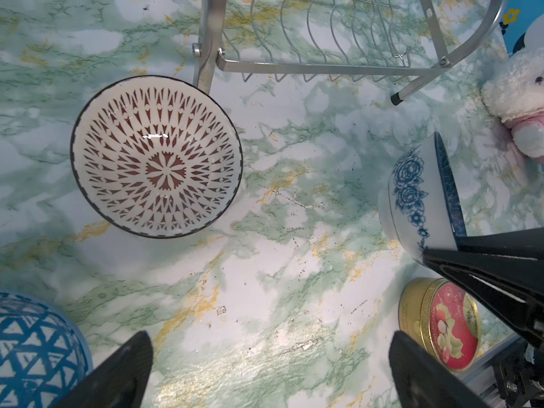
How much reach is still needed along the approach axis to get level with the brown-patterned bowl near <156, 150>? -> Roughly 15.4cm
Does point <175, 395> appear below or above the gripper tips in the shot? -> Below
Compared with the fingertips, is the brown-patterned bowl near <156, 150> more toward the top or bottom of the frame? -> Top
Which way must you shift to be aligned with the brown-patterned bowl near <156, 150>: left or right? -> Left
